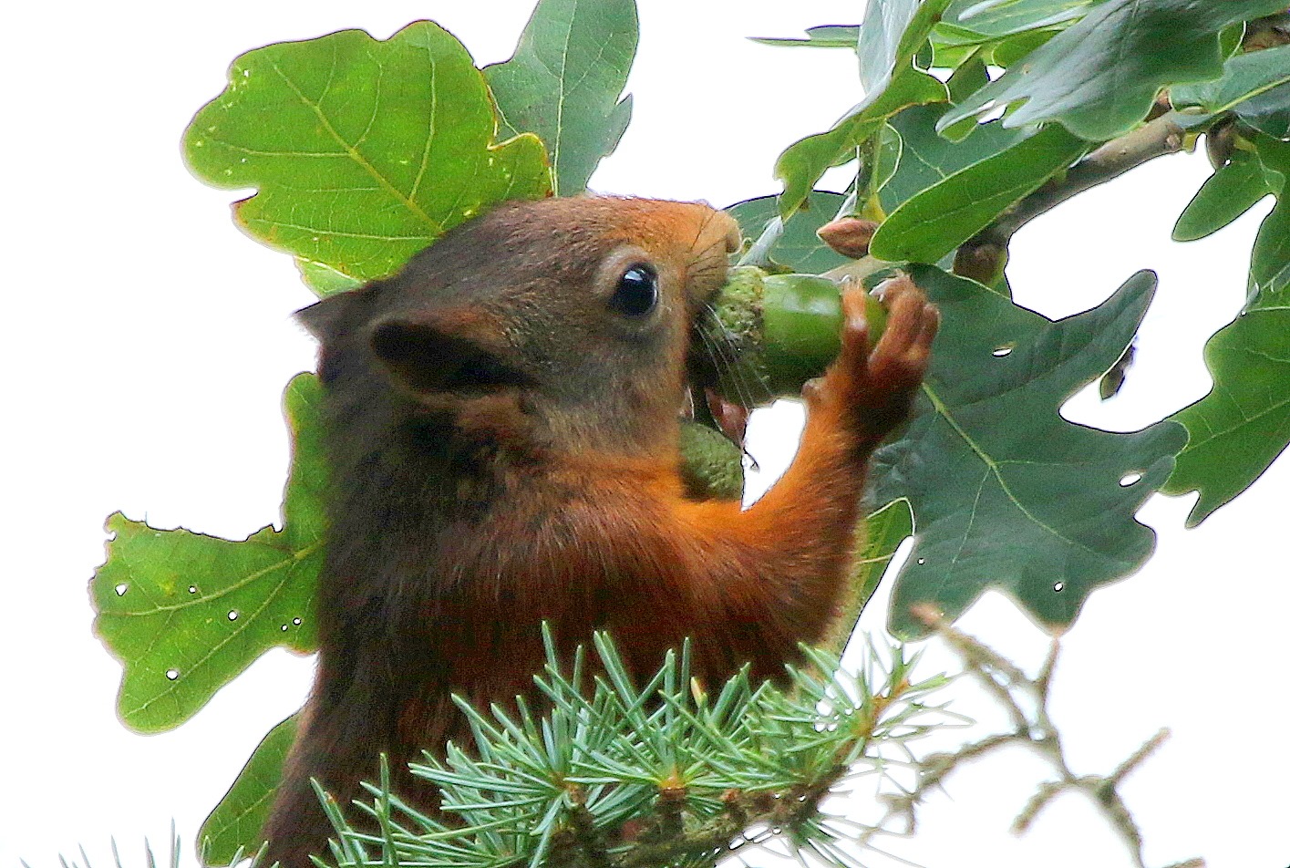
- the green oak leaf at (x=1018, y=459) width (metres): 0.04
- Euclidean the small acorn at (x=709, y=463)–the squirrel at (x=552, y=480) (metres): 0.02
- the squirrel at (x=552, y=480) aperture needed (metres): 0.07
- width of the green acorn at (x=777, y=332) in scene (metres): 0.02
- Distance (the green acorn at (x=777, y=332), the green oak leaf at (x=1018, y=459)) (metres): 0.04
